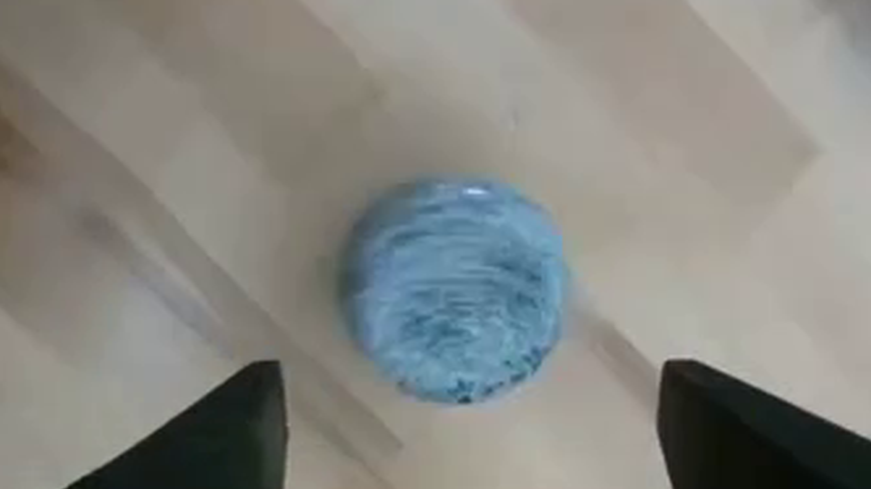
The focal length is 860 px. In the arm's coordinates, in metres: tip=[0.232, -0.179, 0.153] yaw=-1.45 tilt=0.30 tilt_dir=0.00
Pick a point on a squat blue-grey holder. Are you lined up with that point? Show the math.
Squat blue-grey holder: at (456, 288)
Going straight down, the gripper lands at: (430, 299)
Gap right in the image ≈ 0.007 m
Gap up in the image ≈ 0.002 m
Image right, in the arm's axes = (cos(yaw), sin(yaw)) = (cos(-1.45), sin(-1.45)) = (0.121, -0.993)
Image up, in the arm's axes = (-sin(yaw), cos(yaw)) = (0.993, 0.121)
Move = gap right × image right + gap up × image up = 0.007 × (0.121, -0.993) + 0.002 × (0.993, 0.121) = (0.003, -0.007) m
Target = tip + move = (0.232, -0.179) + (0.003, -0.007) = (0.235, -0.186) m
Length of the move = √(0.003² + (-0.007)²) = 0.008 m
Lined up (within 0.02 m)? 0.008 < 0.02, so yes
